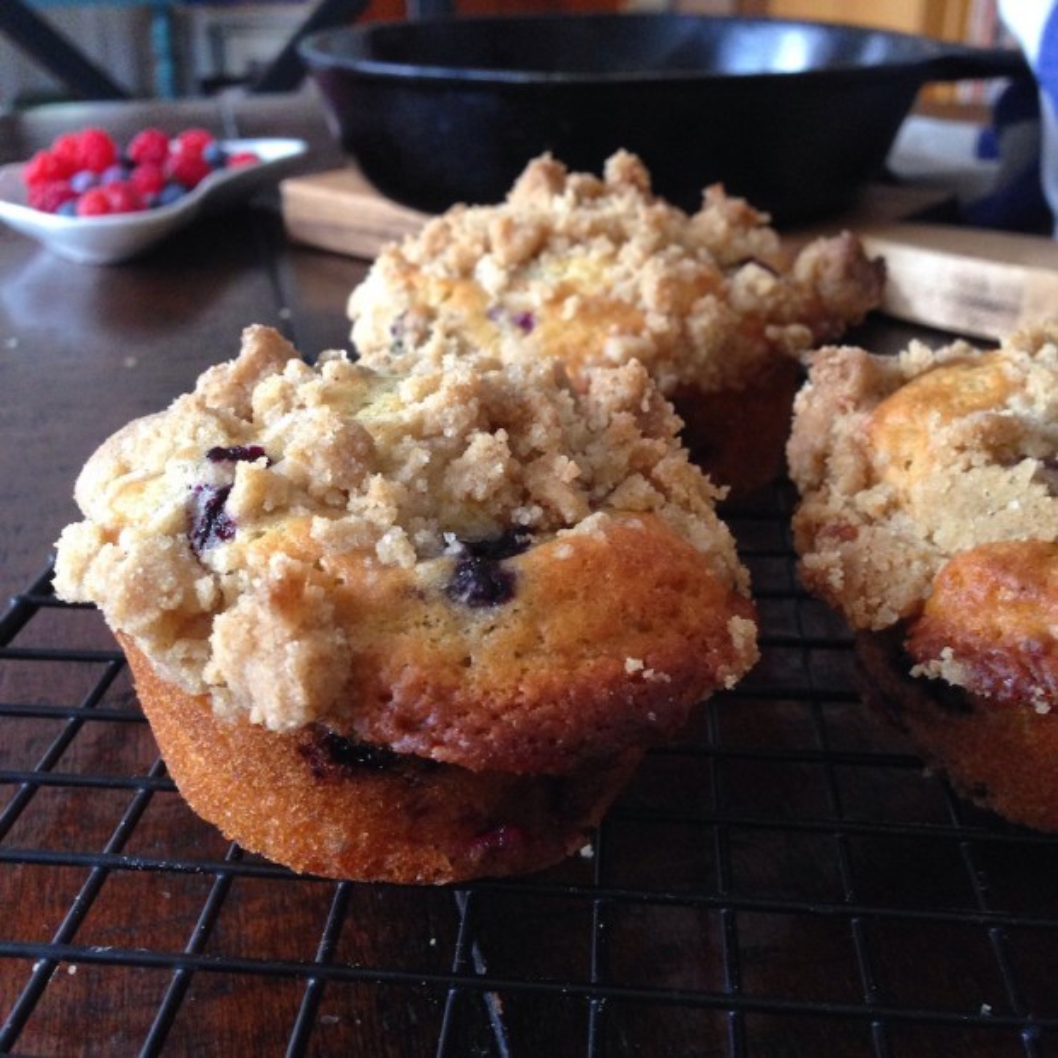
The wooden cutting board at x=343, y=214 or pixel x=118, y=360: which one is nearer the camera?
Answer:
Pixel x=118, y=360
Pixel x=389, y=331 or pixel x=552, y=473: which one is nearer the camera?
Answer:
Pixel x=552, y=473
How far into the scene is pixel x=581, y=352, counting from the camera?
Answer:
39.4 cm
